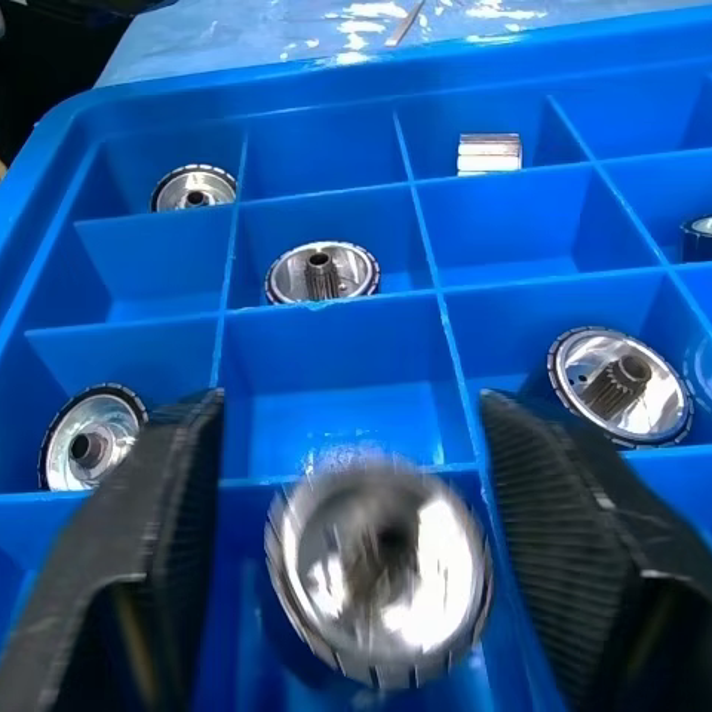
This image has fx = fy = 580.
Estimate the blurred roller @ (376, 571)'s real width, not how big it looks in the image.
about 1.3 inches

Tell me the distance from the camera to the blurred roller @ (376, 571).
about 3.5 inches

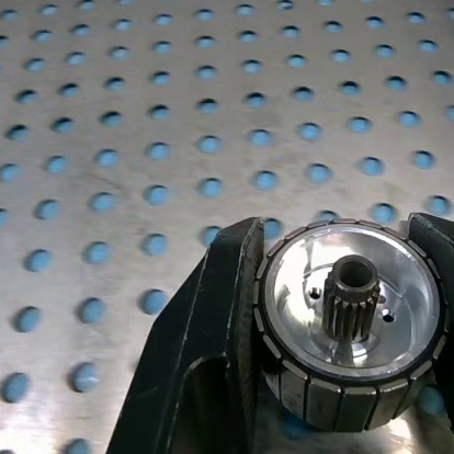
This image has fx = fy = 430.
Estimate the metal roller @ (351, 318)'s real width, not how big it looks in the image.
about 1.3 inches

Tell me the distance from the camera to the metal roller @ (351, 318).
about 2.9 inches

